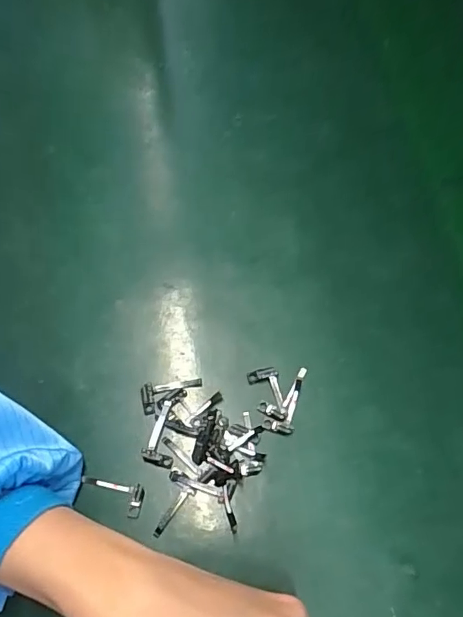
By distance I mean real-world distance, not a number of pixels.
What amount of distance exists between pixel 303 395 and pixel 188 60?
11.09 inches

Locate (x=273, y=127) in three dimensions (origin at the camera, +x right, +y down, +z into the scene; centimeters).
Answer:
(3.1, -13.1, 39.0)

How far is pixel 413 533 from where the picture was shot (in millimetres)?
265

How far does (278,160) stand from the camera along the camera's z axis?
37.9 centimetres

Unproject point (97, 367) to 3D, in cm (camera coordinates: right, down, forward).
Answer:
(-8.2, 3.7, 30.6)

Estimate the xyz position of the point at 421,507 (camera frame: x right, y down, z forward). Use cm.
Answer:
(10.7, 11.2, 27.1)

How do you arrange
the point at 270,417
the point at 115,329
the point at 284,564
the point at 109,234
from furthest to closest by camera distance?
the point at 109,234 → the point at 115,329 → the point at 270,417 → the point at 284,564

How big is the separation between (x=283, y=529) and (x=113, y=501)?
0.096 metres

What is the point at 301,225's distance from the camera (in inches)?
13.99

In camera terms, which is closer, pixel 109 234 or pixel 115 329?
pixel 115 329

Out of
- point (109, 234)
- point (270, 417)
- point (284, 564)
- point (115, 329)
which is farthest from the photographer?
point (109, 234)

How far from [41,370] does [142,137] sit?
185mm

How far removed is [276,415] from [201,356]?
0.194 ft

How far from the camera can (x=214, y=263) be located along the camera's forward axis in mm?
340

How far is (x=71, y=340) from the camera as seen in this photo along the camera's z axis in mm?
317

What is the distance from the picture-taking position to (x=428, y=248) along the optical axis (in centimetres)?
35.6

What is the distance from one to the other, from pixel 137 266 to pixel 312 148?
0.157 meters

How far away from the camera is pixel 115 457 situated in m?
0.277

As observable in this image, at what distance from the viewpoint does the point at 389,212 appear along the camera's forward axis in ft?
1.197

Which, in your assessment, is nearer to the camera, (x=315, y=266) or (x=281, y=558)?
(x=281, y=558)

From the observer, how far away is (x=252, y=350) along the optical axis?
1.022ft

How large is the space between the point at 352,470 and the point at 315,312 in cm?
10.2

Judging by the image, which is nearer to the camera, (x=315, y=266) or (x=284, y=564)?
(x=284, y=564)
